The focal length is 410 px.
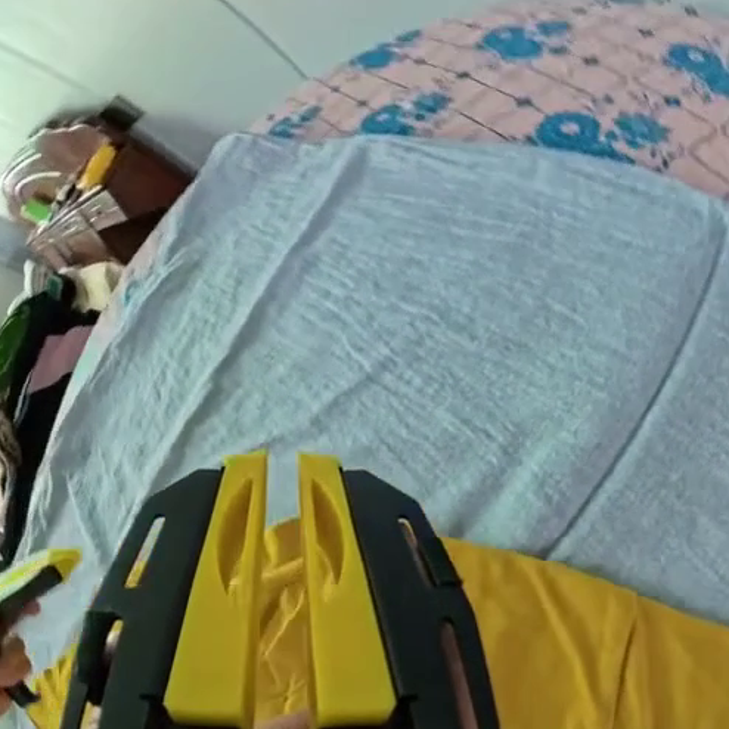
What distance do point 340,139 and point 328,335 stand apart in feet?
0.77

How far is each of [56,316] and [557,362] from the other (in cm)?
153.2

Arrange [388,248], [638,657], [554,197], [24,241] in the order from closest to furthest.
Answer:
[638,657] → [554,197] → [388,248] → [24,241]

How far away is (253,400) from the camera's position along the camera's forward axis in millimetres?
322

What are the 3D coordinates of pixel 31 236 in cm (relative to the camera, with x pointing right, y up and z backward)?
(-174.2, 83.6, -179.3)

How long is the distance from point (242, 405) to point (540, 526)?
23.9 cm

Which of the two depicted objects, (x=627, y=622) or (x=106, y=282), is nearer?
(x=627, y=622)

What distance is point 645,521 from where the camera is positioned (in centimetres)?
16.0

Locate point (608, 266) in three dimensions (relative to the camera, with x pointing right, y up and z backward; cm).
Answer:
(13.9, 6.2, -22.0)

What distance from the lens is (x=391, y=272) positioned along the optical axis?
0.985 ft

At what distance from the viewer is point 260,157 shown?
18.38 inches

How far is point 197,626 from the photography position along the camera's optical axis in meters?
0.06

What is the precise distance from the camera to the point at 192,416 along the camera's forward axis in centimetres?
35.4

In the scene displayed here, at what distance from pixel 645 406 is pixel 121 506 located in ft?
1.50

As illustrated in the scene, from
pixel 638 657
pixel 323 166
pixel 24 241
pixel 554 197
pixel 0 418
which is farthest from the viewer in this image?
pixel 24 241

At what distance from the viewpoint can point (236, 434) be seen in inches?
12.38

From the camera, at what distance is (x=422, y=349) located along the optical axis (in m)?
0.26

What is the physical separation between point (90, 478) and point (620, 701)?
56.0 centimetres

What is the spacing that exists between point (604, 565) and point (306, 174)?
0.41 meters

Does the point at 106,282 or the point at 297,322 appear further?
the point at 106,282

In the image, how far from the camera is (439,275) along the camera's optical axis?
0.28 m

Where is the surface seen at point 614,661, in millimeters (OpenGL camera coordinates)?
(118, -117, -133)

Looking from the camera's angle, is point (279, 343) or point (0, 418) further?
point (0, 418)
